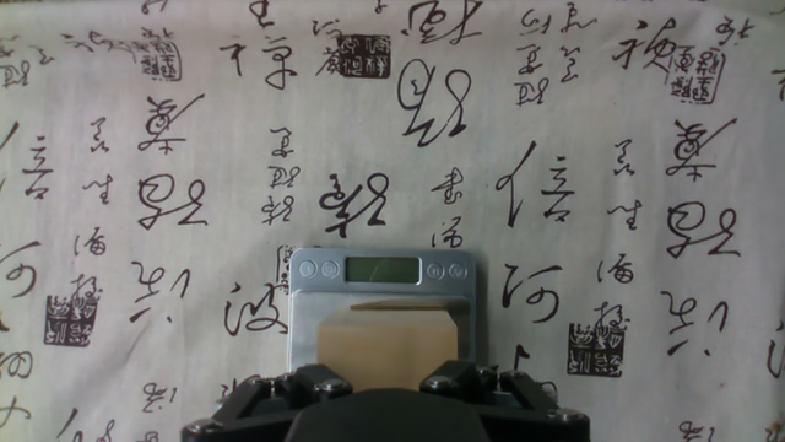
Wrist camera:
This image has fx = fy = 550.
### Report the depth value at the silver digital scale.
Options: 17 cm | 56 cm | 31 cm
31 cm

